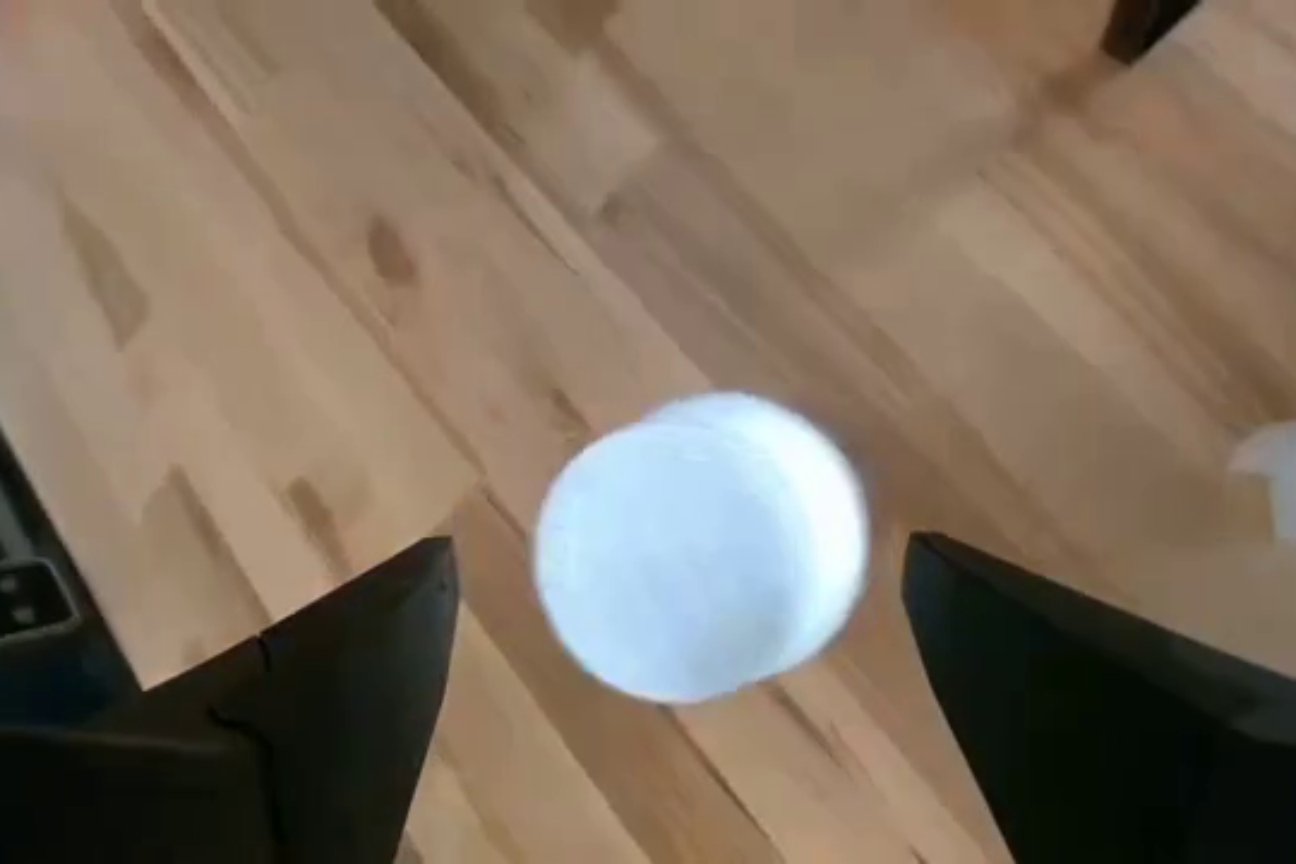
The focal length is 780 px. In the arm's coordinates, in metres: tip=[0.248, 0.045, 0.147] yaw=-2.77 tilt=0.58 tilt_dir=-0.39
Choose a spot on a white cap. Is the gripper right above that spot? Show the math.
White cap: pixel (702, 538)
Spot straight below the gripper: (741, 547)
Error right in the image: about -0.006 m
Error up in the image: about 0.001 m
Image right, in the arm's axes = (cos(yaw), sin(yaw)) = (cos(-2.77), sin(-2.77)) = (-0.932, -0.363)
Image up, in the arm's axes = (-sin(yaw), cos(yaw)) = (0.363, -0.932)
Move = error right * image right + error up * image up = -0.006 * (-0.932, -0.363) + 0.001 * (0.363, -0.932) = (0.006, 0.001) m
New position = tip + move = (0.248, 0.045) + (0.006, 0.001) = (0.254, 0.046) m
Distance to move = sqrt(0.006^2 + 0.001^2) = 0.006 m
Lined up (within 0.02 m)? 0.006 < 0.02, so yes
